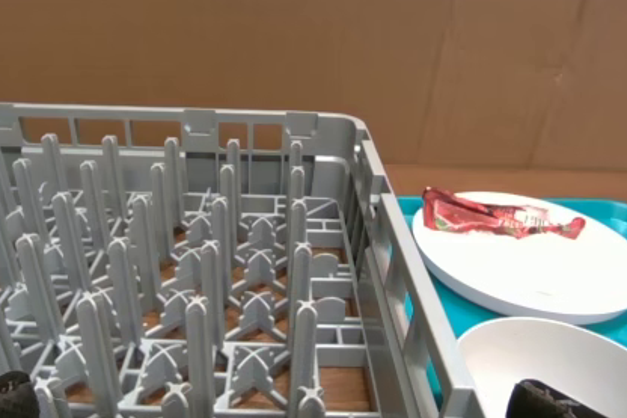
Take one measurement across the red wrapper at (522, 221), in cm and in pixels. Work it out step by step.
Real size ≈ 14.0 cm
Opposite edges: (423, 207), (581, 230)
Apparent size = sqrt((581 - 423)^2 + (230 - 207)^2) = 160 px
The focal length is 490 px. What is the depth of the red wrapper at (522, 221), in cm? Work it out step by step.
Depth = focal length * real size / apparent size = 490 * 14.0 / 160 = 42.9 cm
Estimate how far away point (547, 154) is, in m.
0.610
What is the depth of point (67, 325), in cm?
32.6
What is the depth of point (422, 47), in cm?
54.5
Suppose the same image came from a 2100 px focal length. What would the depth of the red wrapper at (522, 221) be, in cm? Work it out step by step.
Depth = focal length * real size / apparent size = 2100 * 14.0 / 160 = 183.8 cm
